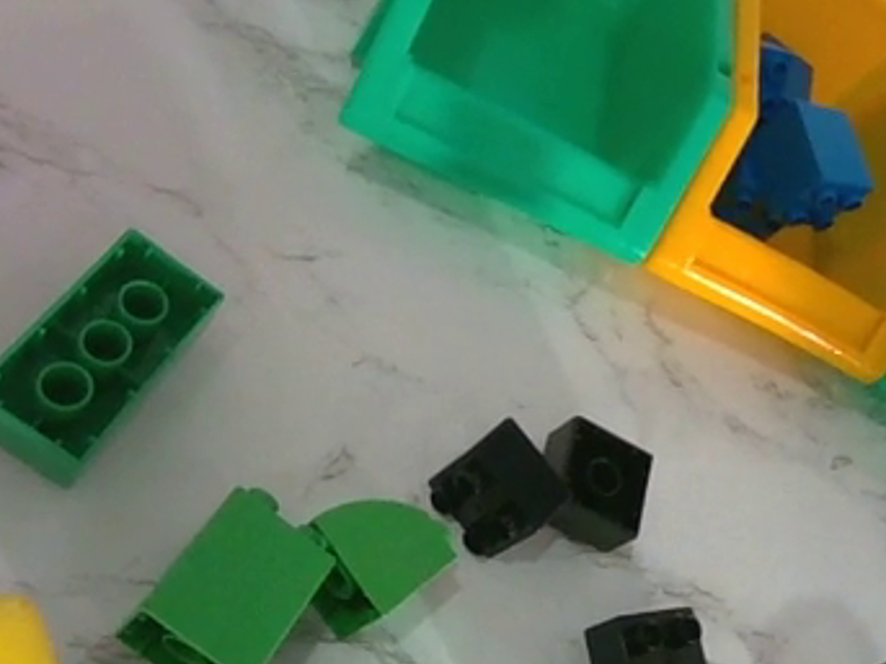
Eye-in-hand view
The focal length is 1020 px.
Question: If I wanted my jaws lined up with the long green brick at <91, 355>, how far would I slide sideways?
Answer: About 13 centimeters left, I think.

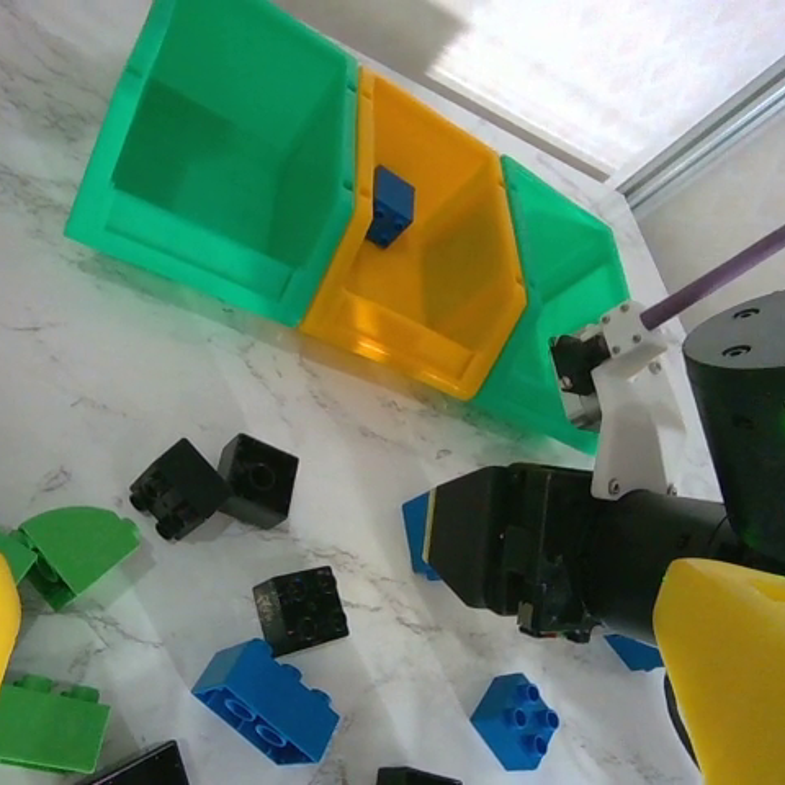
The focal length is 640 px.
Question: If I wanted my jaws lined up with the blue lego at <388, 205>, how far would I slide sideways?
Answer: About 3 centimeters right, I think.

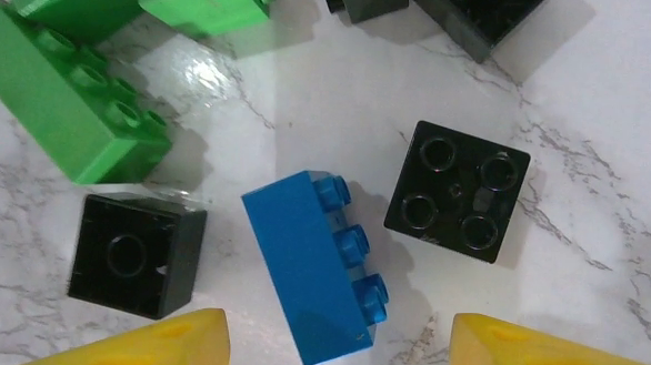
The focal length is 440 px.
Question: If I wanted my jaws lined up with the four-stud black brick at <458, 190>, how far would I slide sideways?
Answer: About 3 centimeters right, I think.

